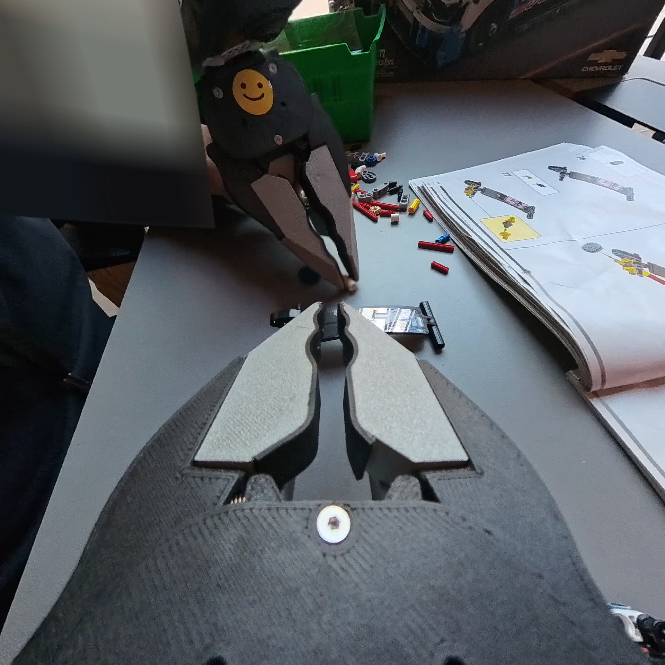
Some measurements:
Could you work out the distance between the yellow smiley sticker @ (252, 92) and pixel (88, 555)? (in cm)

~23.4 centimeters

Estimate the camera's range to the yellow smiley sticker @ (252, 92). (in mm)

~180 millimeters

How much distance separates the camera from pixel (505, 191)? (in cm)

~27.9 centimeters

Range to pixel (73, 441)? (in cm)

~19.1 centimeters

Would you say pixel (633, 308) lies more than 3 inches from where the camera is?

yes

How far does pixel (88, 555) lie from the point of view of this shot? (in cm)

~4.9 centimeters

